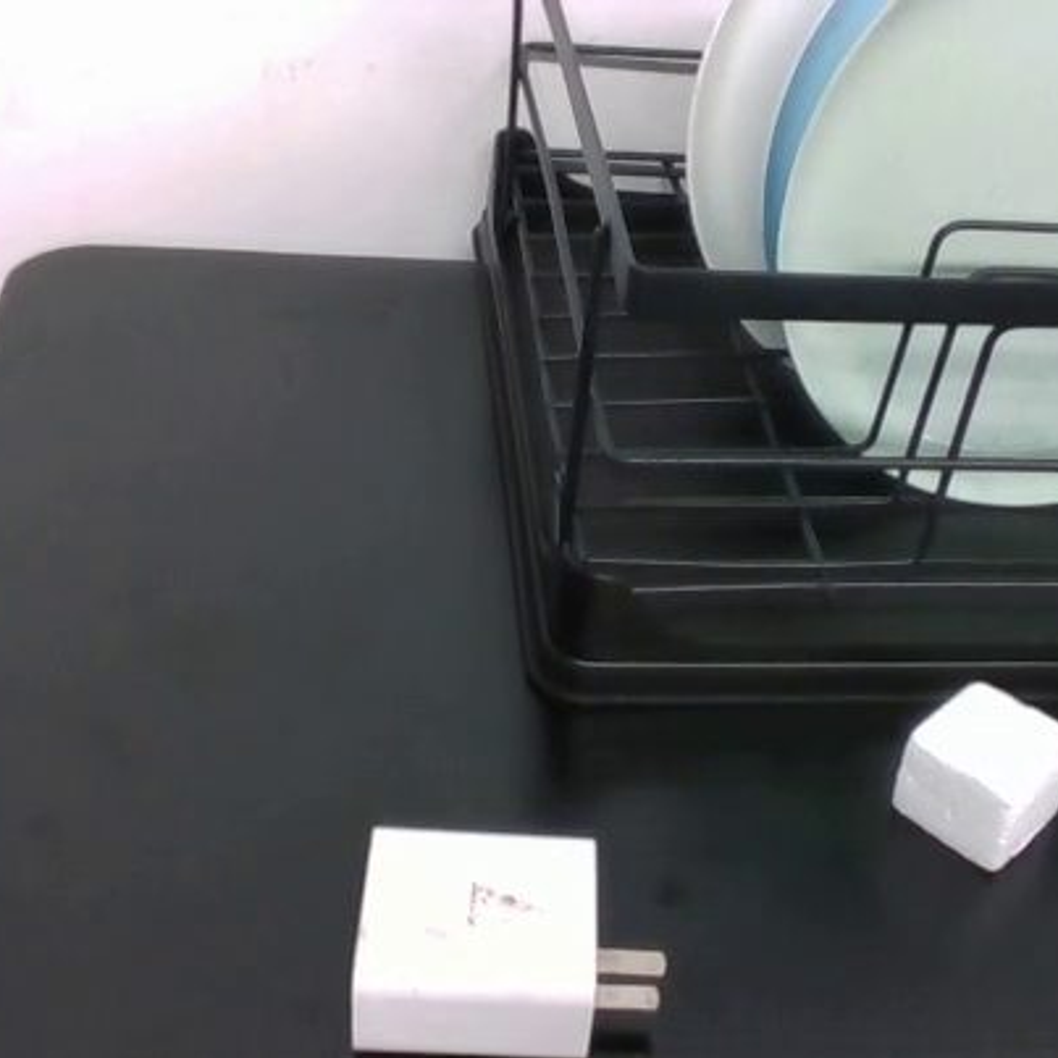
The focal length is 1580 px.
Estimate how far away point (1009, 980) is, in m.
0.39
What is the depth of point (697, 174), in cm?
51.2
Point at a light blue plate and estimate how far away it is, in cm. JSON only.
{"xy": [820, 72], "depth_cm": 45.0}
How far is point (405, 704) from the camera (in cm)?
44.0
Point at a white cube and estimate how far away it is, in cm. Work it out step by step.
Position in the image: (988, 767)
Edges: (916, 728), (1053, 815)
Size in the image = √((1053 - 916)² + (815 - 728)²) = 162 px
Actual size ≈ 4.4 cm
Depth = focal length × actual size / size in the image = 1580 × 4.4 / 162 = 42.9 cm
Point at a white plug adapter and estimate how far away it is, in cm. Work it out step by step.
Position in the image: (481, 959)
Edges: (359, 939), (661, 954)
Size in the image = √((661 - 359)² + (954 - 939)²) = 302 px
Actual size ≈ 6.8 cm
Depth = focal length × actual size / size in the image = 1580 × 6.8 / 302 = 35.6 cm
